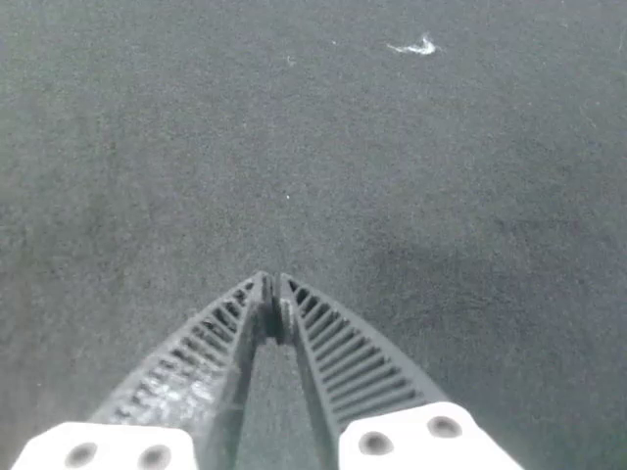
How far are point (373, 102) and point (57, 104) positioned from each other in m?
0.174

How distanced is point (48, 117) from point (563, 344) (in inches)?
10.74

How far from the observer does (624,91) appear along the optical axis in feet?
0.705

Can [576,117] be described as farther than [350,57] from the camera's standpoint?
No

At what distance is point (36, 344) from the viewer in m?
0.195

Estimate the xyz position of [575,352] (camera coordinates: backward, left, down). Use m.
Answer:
(-0.172, -0.103, 0.048)

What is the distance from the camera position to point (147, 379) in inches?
3.67

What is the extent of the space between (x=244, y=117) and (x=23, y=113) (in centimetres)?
12.6

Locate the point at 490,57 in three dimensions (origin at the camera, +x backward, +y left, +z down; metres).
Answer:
(-0.230, -0.094, -0.088)

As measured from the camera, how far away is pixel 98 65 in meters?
0.257

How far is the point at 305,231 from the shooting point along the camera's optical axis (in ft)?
0.665

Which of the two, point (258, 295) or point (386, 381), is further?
point (258, 295)

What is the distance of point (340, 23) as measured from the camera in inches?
9.85

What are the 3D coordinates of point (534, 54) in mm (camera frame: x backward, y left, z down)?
(-228, -116, -89)

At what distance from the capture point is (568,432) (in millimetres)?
162

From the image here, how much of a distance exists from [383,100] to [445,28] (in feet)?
0.187

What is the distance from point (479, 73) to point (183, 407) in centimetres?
21.2

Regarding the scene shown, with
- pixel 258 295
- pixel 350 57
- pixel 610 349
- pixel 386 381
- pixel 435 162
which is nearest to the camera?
pixel 386 381

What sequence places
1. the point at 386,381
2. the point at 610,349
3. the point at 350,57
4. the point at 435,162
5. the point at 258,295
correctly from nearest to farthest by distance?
1. the point at 386,381
2. the point at 258,295
3. the point at 610,349
4. the point at 435,162
5. the point at 350,57

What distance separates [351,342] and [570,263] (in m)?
0.130

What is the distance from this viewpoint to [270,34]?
253mm

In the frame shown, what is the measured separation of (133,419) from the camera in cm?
8.4

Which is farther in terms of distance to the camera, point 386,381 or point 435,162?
point 435,162
